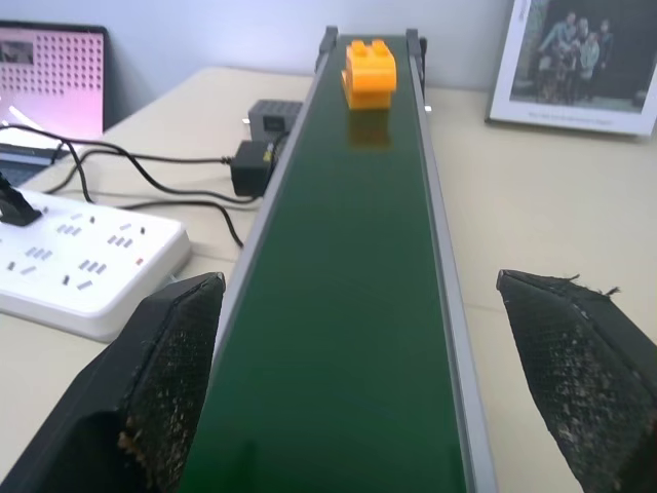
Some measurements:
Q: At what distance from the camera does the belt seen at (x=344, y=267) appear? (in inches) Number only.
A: 7.5
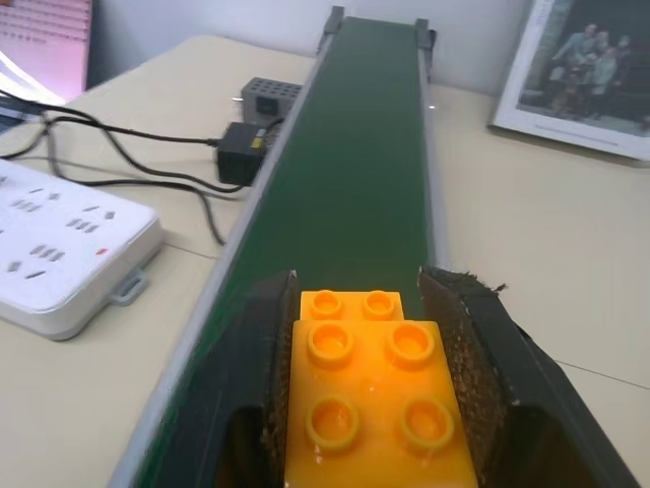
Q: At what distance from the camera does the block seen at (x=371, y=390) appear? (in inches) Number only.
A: 3.1
